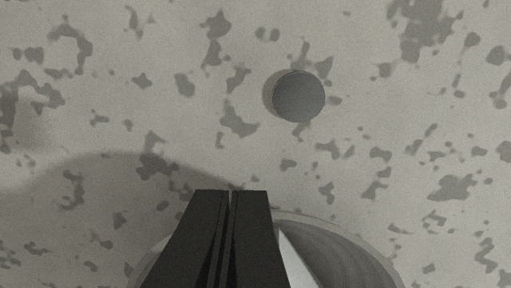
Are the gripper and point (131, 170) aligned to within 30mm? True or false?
False.

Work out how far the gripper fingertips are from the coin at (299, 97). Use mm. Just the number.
53

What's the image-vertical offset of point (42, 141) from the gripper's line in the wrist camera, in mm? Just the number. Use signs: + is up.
+6

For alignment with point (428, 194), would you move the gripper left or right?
right

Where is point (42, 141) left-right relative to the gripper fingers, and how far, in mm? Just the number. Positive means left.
+81

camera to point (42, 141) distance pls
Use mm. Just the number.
169

